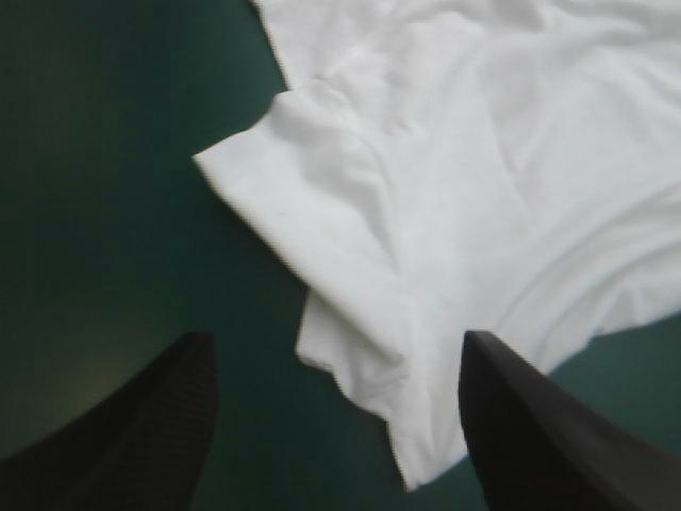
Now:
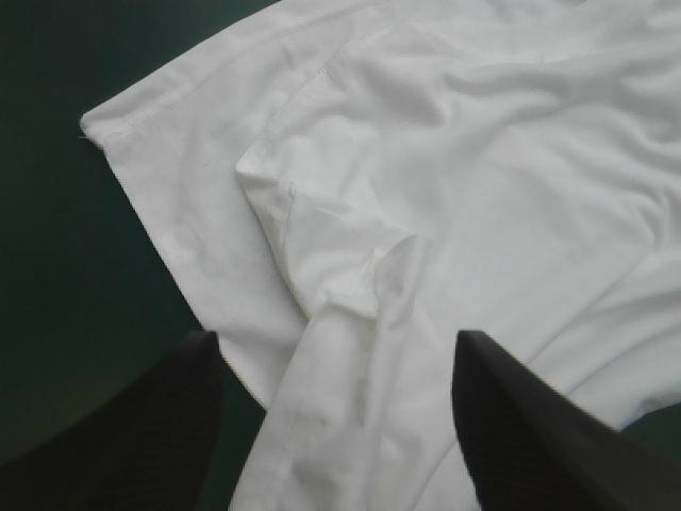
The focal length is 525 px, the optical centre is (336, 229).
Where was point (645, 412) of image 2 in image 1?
out of view
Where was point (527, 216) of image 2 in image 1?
[605, 120]
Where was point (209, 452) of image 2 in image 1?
on the gripper
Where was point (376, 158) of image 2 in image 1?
[482, 50]
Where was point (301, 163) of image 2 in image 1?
[418, 43]
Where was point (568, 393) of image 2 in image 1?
[622, 272]
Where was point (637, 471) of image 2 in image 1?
on the gripper
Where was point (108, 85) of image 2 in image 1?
out of view
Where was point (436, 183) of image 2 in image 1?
[531, 79]
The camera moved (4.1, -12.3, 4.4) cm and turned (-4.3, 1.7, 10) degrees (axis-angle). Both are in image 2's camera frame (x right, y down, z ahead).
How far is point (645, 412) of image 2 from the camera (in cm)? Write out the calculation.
Match in image 1: out of view, so can't triangulate
Depth by eye ≈ 30.3 cm
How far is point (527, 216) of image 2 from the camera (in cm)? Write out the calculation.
Match in image 1: (605, 120)
Lens distortion: small
Without the rotation = (605, 120) rotated by (4.3, -1.7, -10) degrees = (565, 36)
Disparity in y = 36 - 216 = -180 px
Pixels from centre = 36 - 229 = -193 px
Depth = (focal length · move down - pixels from centre · move ahead) / disparity = (525 · (-12.3) - (-193) · 4.4) / (-180) = (-6457.5 - (-849.2)) / (-180) = -5608.3 / (-180) = 31.2 cm
